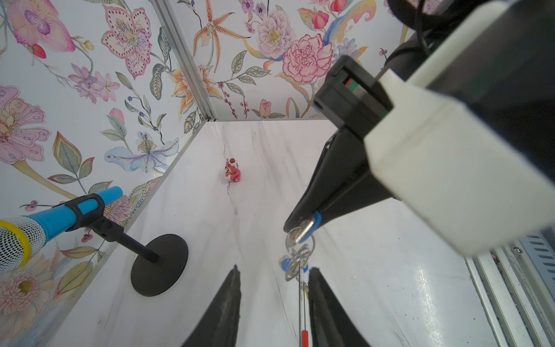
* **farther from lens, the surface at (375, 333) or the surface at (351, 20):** surface at (351, 20)
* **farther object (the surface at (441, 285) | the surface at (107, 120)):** surface at (107, 120)
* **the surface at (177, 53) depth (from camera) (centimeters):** 66.6
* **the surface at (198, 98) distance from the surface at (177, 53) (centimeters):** 15.6
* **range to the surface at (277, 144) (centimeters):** 60.6
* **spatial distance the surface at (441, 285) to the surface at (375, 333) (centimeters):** 13.2
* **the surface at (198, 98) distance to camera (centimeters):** 77.6
